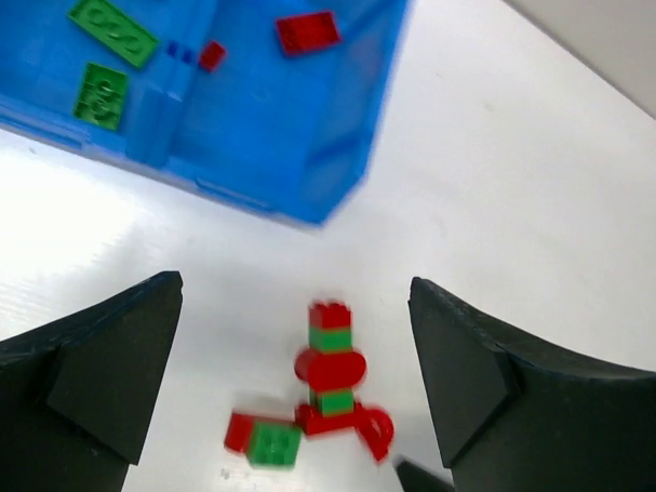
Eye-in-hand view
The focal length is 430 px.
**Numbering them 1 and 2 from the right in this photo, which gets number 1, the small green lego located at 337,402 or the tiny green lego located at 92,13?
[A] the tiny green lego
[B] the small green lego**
B

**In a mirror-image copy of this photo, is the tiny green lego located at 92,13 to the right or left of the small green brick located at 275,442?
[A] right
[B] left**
A

